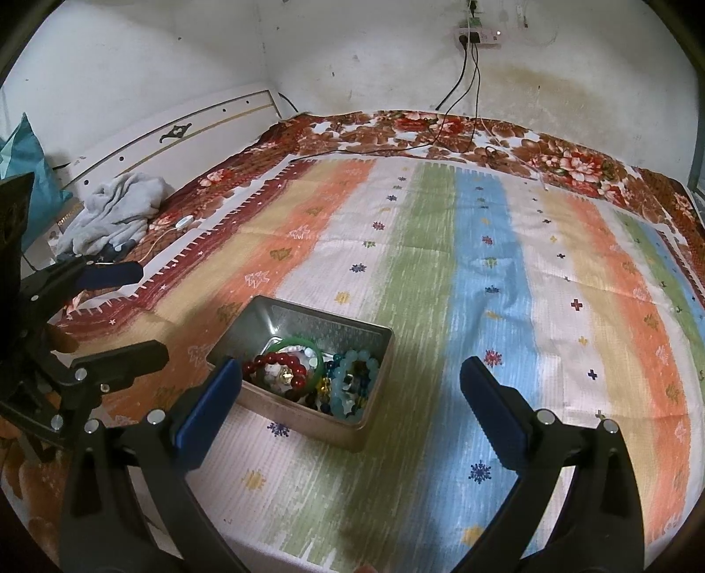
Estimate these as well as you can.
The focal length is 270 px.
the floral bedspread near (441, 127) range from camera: 87.0 cm
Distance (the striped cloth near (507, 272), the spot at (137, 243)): 74.3 cm
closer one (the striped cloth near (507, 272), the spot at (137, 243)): the striped cloth near (507, 272)
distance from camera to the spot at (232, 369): 9.4 cm
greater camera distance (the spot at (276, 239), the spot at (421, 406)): the spot at (276, 239)
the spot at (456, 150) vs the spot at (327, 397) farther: the spot at (456, 150)
